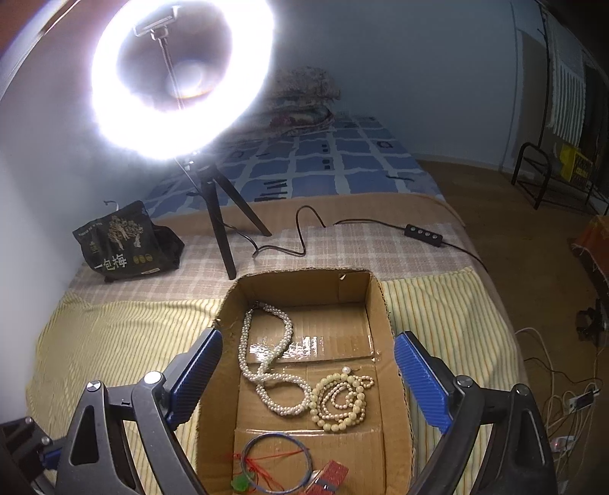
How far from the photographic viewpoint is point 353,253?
370 millimetres

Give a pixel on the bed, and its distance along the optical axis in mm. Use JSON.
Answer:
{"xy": [114, 328], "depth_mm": 304}

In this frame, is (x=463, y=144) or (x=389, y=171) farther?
(x=463, y=144)

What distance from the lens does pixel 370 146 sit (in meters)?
0.780

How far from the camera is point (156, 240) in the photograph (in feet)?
1.122

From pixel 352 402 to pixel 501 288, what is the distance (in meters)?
0.819

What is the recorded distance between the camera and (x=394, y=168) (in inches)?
24.61

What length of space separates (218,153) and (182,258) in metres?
0.694

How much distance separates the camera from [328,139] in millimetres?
865

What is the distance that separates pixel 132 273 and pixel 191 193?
351 mm

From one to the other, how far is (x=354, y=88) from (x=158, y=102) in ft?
4.429

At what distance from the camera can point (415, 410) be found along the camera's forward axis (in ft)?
0.639

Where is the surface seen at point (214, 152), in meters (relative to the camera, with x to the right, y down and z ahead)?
(-0.421, -0.513, 0.927)

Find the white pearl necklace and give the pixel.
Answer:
(267, 366)

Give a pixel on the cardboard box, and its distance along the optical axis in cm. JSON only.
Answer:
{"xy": [375, 301], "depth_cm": 25.1}

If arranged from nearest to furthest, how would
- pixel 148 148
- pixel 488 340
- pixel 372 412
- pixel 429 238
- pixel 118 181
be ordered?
1. pixel 372 412
2. pixel 488 340
3. pixel 148 148
4. pixel 429 238
5. pixel 118 181

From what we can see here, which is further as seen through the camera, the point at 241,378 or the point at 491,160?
the point at 491,160

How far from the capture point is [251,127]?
907 millimetres

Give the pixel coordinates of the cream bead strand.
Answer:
(343, 398)

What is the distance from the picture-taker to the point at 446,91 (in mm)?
1022

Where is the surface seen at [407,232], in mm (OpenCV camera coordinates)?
(177, -57, 381)
